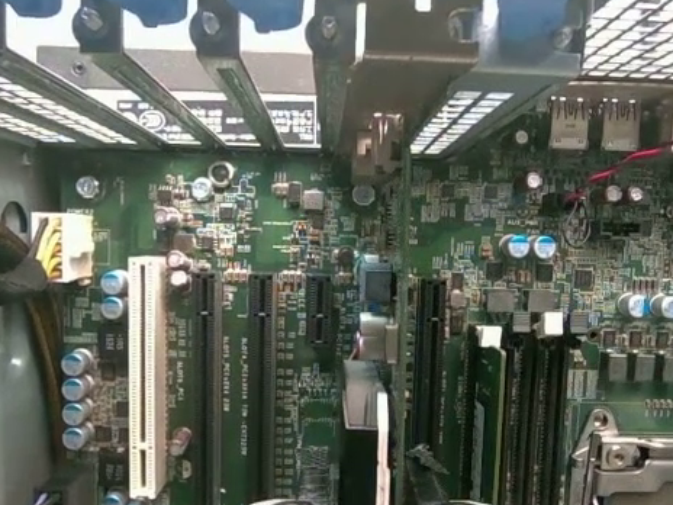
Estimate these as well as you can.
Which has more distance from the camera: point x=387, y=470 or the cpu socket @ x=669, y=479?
The cpu socket @ x=669, y=479
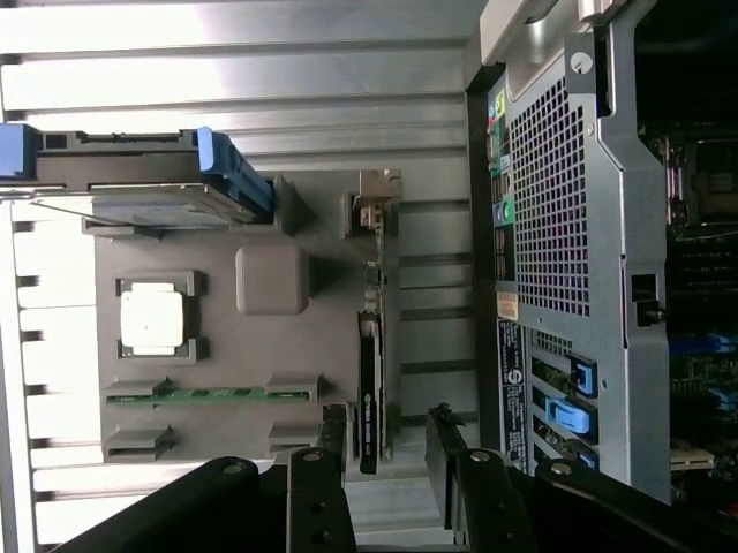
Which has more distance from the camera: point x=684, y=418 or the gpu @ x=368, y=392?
Point x=684, y=418
